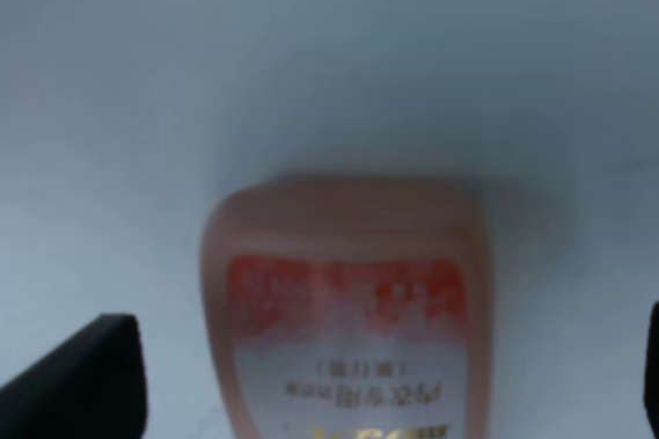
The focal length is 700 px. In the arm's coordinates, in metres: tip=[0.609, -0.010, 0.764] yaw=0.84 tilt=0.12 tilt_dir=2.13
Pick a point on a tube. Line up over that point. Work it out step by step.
Tube: pixel (349, 302)
Where the gripper would land: (396, 346)
Gap right in the picture ~ -0.009 m
Gap up in the picture ~ 0.008 m
Picture right, in the arm's axes = (cos(yaw), sin(yaw)) = (cos(0.84), sin(0.84)) = (0.667, 0.745)
Picture up, in the arm's axes = (-sin(yaw), cos(yaw)) = (-0.745, 0.667)
Move = gap right * picture right + gap up * picture up = -0.009 * (0.667, 0.745) + 0.008 * (-0.745, 0.667) = (-0.012, -0.001) m
New position = tip + move = (0.609, -0.010) + (-0.012, -0.001) = (0.597, -0.011) m
Length of the move = sqrt((-0.012)**2 + (-0.001)**2) = 0.012 m
Lined up already (within 0.02 m)? 0.012 < 0.02, so yes
